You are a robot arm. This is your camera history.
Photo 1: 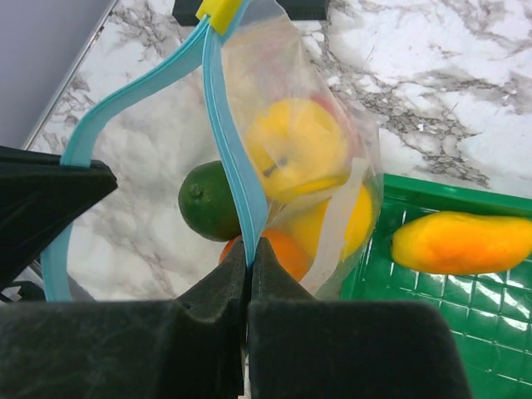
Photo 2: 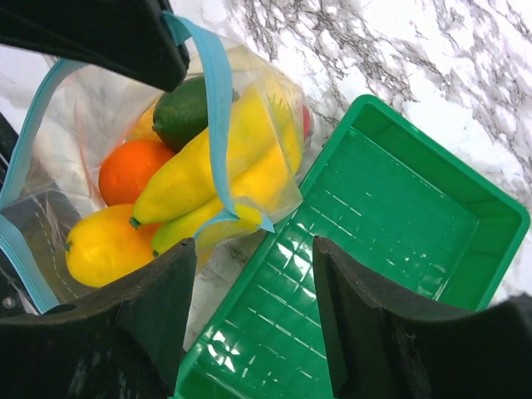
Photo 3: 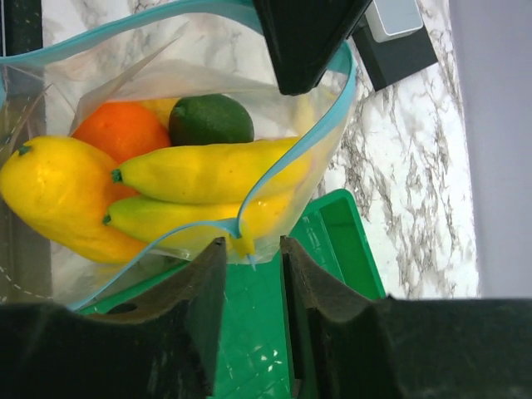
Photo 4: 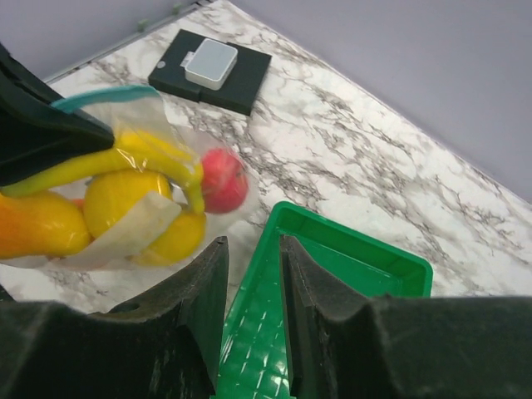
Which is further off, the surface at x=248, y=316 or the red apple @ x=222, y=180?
surface at x=248, y=316
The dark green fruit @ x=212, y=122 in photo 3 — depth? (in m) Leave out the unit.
0.246
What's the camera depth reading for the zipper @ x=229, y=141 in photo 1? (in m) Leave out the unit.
0.113
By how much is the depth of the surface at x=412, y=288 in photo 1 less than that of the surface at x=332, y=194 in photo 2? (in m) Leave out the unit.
0.067
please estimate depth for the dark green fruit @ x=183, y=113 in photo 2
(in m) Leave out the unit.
0.248
